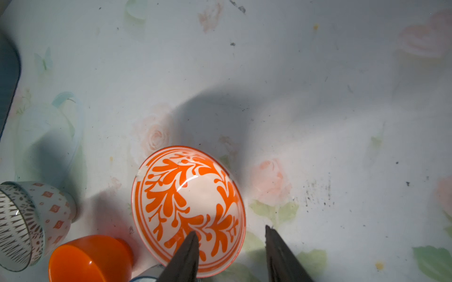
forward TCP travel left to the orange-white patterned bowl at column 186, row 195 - 8.5 centimetres
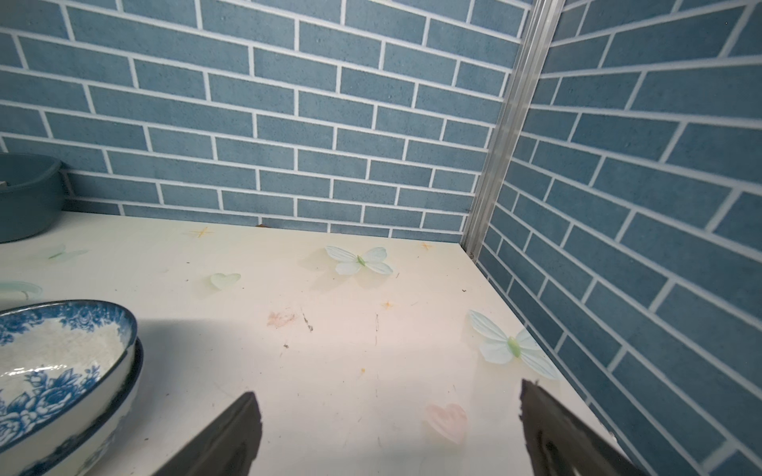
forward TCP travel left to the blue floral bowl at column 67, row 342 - 7.4 centimetres
